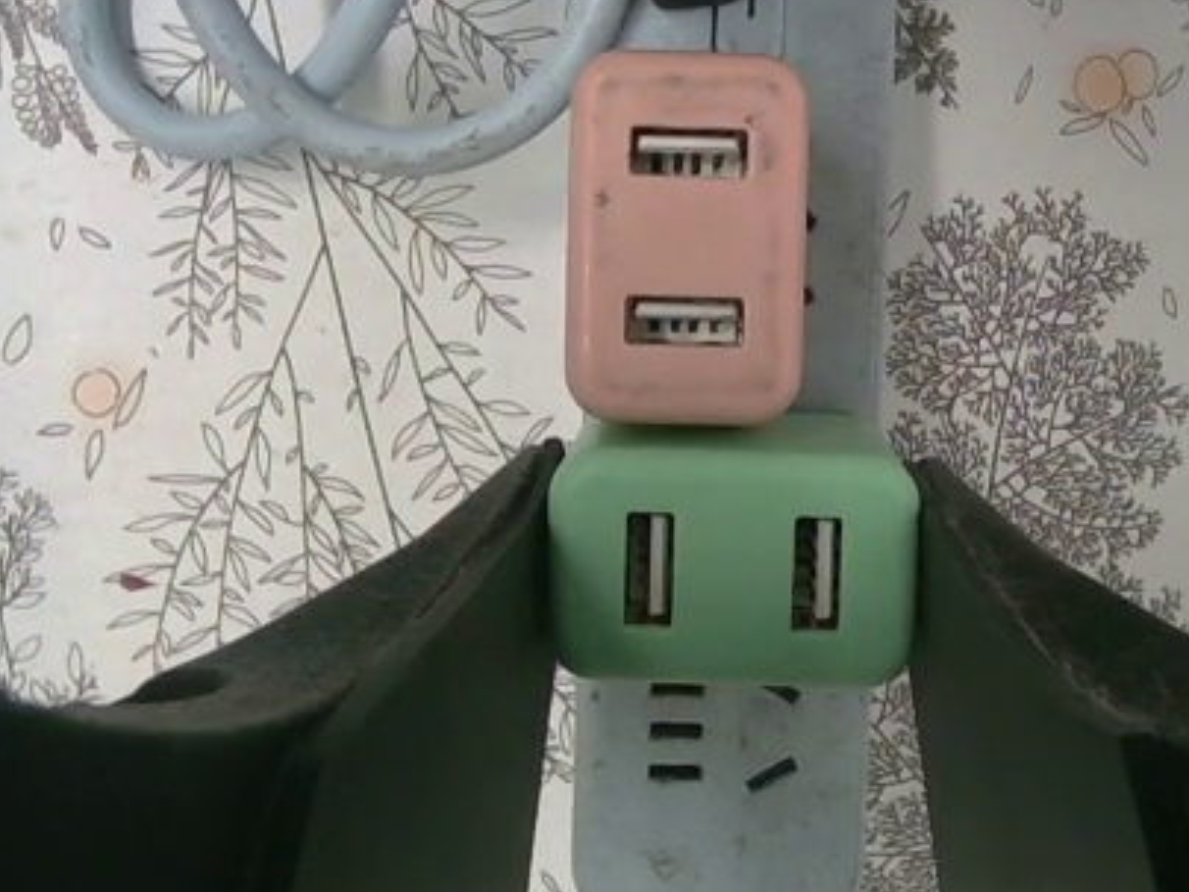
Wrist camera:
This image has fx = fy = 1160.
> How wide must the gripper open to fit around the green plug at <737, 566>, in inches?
1.0 inches.
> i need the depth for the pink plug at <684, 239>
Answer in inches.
4.6 inches.
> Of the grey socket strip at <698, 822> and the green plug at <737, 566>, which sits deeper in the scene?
The grey socket strip.
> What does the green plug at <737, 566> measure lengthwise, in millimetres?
38 millimetres.
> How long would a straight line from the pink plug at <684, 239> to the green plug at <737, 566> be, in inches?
1.3 inches.
